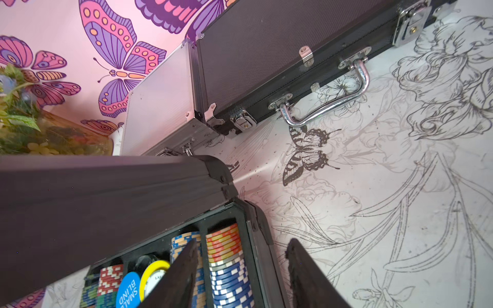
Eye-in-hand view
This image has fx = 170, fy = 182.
> How big is the gap between the gripper tips and the handle?
0.220 meters
